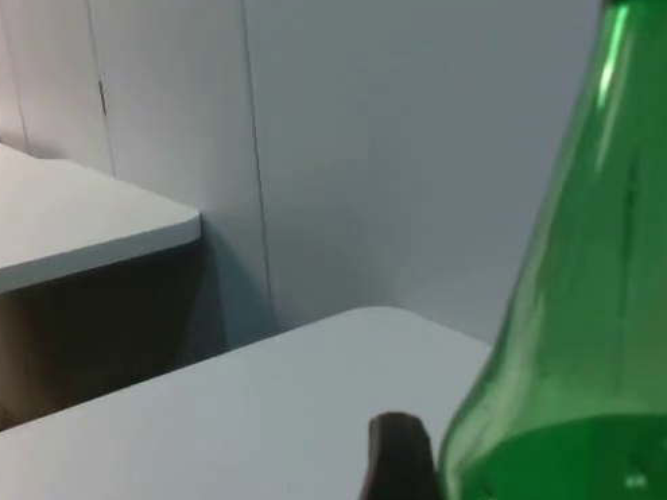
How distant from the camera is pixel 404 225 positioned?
0.595m

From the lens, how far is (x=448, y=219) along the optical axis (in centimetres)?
55.9

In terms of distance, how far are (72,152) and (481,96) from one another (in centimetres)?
78.0

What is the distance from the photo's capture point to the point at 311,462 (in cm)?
44.2

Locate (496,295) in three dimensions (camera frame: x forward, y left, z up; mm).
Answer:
(544, -107, -30)

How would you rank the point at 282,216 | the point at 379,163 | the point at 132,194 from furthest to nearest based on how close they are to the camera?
the point at 132,194
the point at 282,216
the point at 379,163

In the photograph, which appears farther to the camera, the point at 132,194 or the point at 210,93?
the point at 132,194

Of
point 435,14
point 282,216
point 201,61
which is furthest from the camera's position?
point 201,61

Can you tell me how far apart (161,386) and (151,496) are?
118mm

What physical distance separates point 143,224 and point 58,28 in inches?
14.79

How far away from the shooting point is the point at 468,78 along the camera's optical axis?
51.3 centimetres

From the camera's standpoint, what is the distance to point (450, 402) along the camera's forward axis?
49.6 centimetres

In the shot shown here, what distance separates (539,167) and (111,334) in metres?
0.833

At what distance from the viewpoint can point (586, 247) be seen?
107mm

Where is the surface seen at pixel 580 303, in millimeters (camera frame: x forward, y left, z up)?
(108, -32, -7)

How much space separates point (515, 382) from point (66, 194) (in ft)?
3.075

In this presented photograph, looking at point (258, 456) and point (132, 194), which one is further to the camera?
point (132, 194)

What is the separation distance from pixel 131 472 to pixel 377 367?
177mm

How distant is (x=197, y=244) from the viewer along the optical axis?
881mm

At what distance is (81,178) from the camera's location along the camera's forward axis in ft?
3.441

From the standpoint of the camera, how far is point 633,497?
0.342ft

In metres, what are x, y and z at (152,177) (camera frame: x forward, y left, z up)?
(0.931, 0.206, 0.083)
